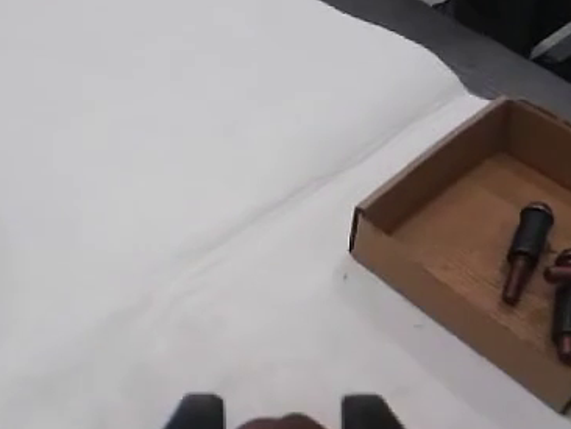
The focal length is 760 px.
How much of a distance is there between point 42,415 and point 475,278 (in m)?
0.247

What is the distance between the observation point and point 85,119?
20.72 inches

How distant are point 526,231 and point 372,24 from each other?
0.245 metres

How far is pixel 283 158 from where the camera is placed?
19.98 inches

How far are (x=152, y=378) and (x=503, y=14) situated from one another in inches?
52.20

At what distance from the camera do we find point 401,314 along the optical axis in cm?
42.5

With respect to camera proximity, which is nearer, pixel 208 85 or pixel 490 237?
pixel 490 237

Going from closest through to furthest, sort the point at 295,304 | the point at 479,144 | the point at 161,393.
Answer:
1. the point at 161,393
2. the point at 295,304
3. the point at 479,144

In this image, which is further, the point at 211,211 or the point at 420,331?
the point at 211,211

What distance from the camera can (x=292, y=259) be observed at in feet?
1.471

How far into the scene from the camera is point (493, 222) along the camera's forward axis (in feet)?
1.559

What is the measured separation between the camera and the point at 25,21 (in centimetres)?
60.1

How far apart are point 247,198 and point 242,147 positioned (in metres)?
0.048

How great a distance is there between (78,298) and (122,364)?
2.01 inches

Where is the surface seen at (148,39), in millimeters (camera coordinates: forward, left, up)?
(592, 104, 134)

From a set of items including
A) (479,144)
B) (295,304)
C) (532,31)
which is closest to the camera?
(295,304)

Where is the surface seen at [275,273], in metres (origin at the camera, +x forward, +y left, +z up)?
(0.440, 0.006, -0.034)

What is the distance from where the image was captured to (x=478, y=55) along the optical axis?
59.9cm

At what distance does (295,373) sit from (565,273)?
158mm

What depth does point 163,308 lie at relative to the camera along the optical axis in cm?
42.0

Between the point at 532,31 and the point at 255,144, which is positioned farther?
the point at 532,31

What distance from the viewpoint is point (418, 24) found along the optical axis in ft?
2.055

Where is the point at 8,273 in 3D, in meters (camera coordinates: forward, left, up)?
(0.432, 0.156, -0.034)
